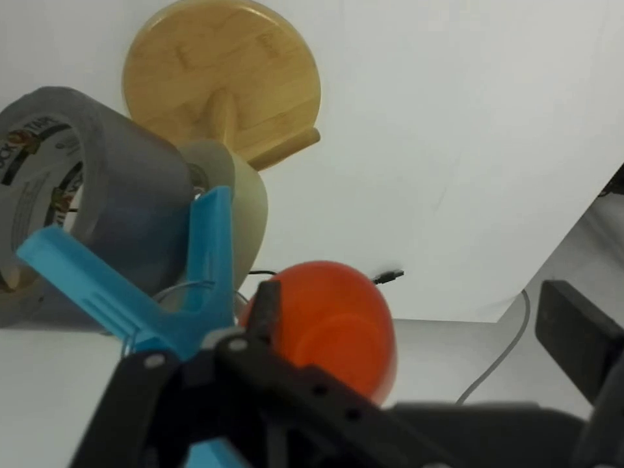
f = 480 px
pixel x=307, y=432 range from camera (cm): 9
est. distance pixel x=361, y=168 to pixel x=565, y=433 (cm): 41
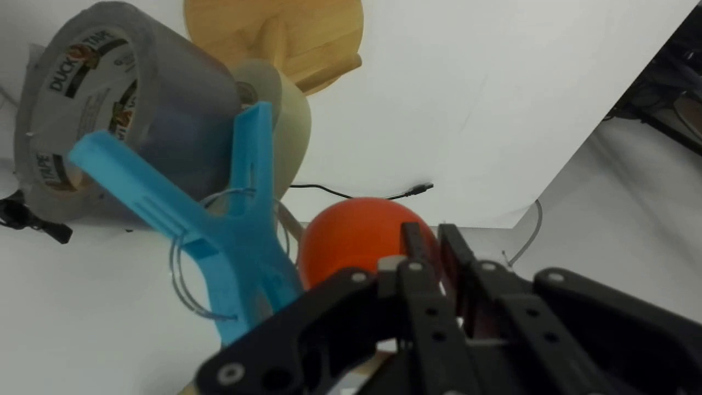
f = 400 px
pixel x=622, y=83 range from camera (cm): 48
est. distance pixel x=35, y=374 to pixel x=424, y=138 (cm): 54
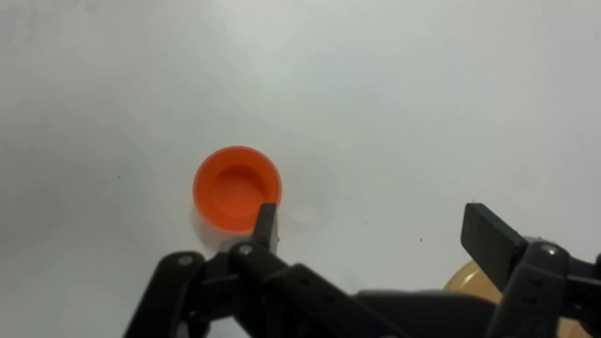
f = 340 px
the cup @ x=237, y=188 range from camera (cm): 26
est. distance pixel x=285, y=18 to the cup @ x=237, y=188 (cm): 14
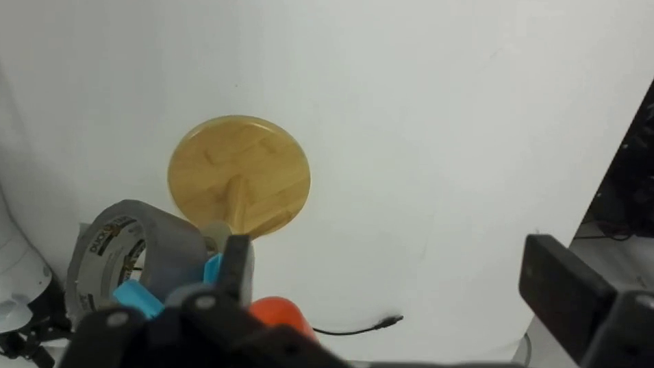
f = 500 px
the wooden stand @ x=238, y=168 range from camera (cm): 56
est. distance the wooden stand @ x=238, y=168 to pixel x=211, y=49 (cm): 14
